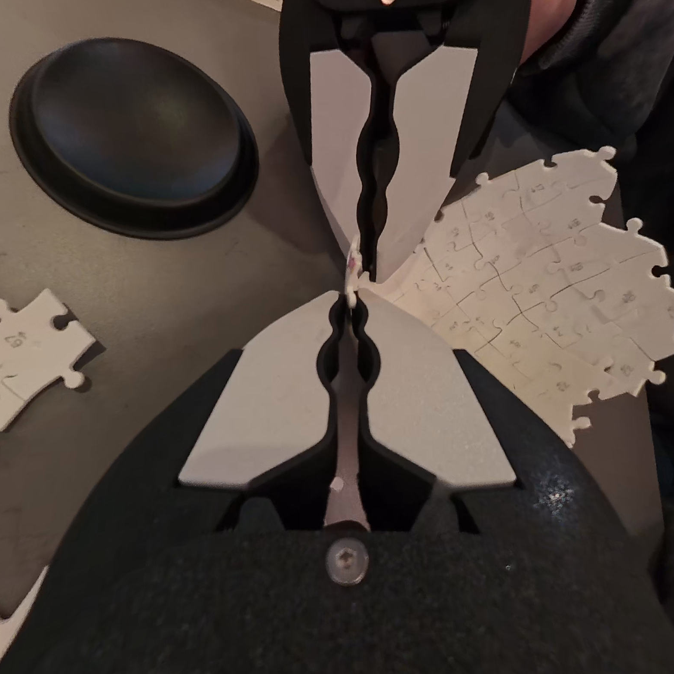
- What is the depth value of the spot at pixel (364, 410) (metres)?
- 0.078 m
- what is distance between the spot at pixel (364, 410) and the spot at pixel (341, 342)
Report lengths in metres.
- 0.096 m
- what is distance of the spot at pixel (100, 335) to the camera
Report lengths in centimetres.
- 13.5 cm
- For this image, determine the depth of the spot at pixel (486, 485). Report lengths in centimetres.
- 6.3 cm
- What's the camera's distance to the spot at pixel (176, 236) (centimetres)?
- 14.8 cm
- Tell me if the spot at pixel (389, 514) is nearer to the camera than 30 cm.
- Yes
